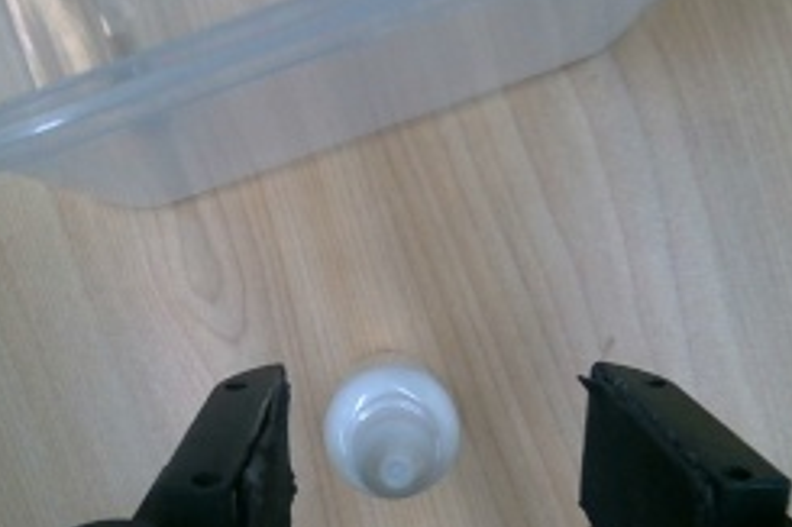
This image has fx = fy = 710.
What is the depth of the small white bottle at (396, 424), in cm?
15.6
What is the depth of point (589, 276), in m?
0.20
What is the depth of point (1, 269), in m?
0.20
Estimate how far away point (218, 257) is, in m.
0.20
